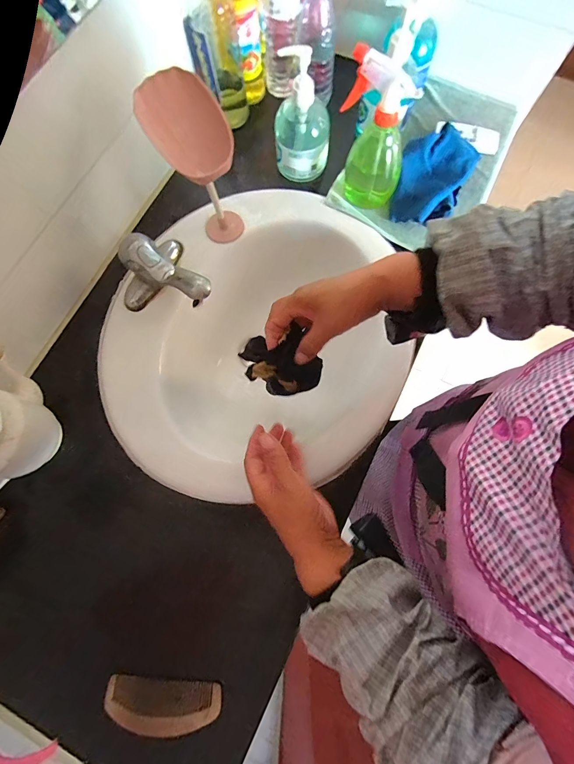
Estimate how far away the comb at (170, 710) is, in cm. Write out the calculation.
Opposite edges: (103, 703), (220, 712)
Physical span ≈ 13.7 cm
Span in pixels = √((220 - 103)² + (712 - 703)²) = 117 px
Focal length ≈ 330 px
Distance from the camera = focal length · physical span / span in pixels = 330 · 13.7 / 117 = 38.6 cm
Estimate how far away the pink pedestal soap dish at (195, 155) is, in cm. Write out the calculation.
Opposite edges: (147, 77), (242, 232)
Physical span ≈ 24.7 cm
Span in pixels = √((242 - 147)² + (232 - 77)²) = 182 px
Distance from the camera = focal length · physical span / span in pixels = 330 · 24.7 / 182 = 44.8 cm
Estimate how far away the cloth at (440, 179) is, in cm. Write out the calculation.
Opposite edges: (451, 123), (396, 222)
Physical span ≈ 17.9 cm
Span in pixels = √((451 - 396)² + (222 - 123)²) = 113 px
Distance from the camera = focal length · physical span / span in pixels = 330 · 17.9 / 113 = 52.3 cm
